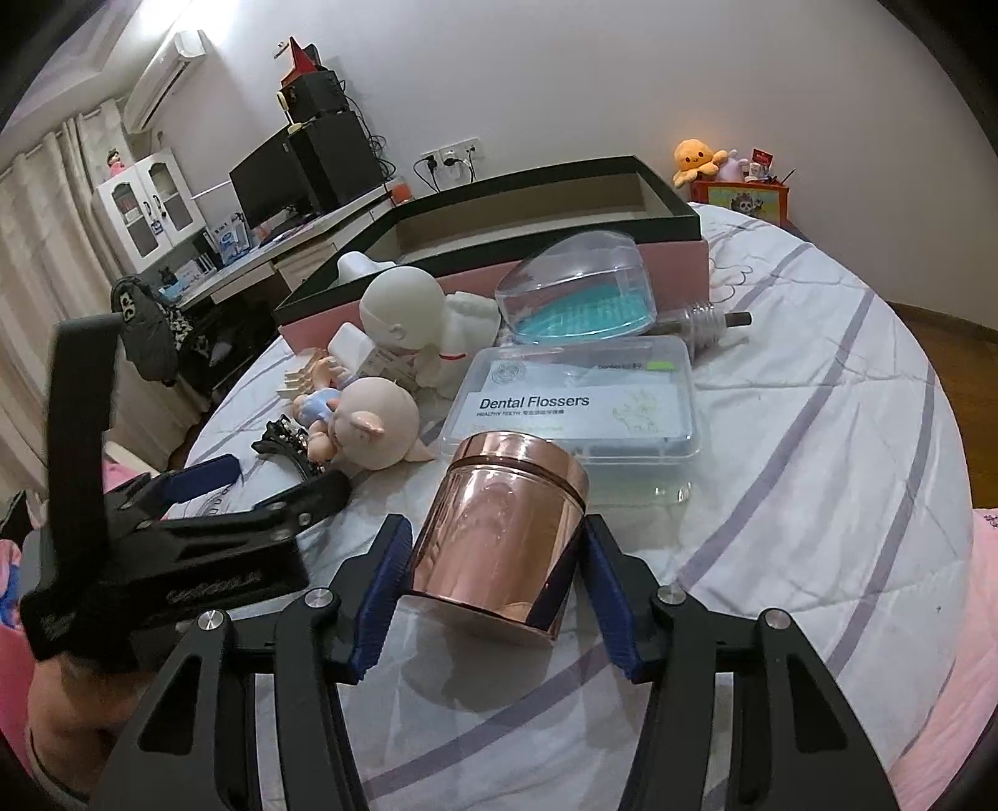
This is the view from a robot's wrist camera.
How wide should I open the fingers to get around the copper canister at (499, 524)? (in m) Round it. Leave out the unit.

0.04

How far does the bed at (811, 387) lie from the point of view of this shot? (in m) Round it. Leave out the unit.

0.13

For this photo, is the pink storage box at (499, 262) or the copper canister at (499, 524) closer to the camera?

copper canister

